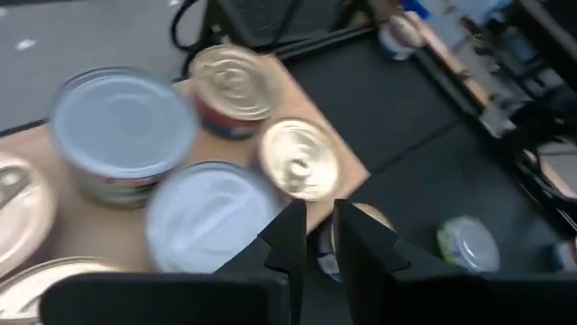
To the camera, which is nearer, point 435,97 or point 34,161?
point 34,161

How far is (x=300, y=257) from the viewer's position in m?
0.070

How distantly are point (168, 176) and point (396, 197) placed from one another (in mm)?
332

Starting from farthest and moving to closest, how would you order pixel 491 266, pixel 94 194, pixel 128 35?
pixel 128 35, pixel 491 266, pixel 94 194

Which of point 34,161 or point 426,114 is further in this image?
point 426,114

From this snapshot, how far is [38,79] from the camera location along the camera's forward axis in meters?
1.083

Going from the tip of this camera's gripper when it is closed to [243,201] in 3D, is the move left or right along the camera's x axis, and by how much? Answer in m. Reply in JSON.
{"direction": "left", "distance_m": 0.042}

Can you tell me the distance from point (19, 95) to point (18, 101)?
1.06 inches

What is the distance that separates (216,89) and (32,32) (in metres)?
1.382

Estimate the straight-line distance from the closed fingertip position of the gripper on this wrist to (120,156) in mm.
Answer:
135

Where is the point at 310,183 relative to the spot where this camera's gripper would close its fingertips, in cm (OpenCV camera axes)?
(0.7, -0.2, 15.1)

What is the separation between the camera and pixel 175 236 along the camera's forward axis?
0.171 meters

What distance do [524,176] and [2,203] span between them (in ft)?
2.569

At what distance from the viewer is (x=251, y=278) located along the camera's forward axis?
3.5 cm

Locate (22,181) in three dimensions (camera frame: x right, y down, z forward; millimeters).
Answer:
(-152, 10, 163)

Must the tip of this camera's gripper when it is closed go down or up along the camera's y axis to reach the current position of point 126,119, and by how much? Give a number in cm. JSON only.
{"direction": "up", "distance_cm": 4.8}

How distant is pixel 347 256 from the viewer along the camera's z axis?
0.286 ft

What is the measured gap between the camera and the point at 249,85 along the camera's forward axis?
10.87 inches

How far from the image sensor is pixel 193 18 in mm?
1444

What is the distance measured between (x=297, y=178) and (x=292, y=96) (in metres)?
0.135

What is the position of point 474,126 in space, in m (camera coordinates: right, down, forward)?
(0.395, -0.082, 0.623)

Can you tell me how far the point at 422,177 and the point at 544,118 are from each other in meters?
0.298

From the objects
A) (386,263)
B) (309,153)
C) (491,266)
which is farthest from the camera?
(491,266)

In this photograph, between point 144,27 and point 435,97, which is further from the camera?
point 144,27

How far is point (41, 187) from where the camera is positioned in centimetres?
16.7

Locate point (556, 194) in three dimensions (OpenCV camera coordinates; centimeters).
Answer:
(54.8, 6.1, 59.6)

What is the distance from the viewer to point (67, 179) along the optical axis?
0.210 metres
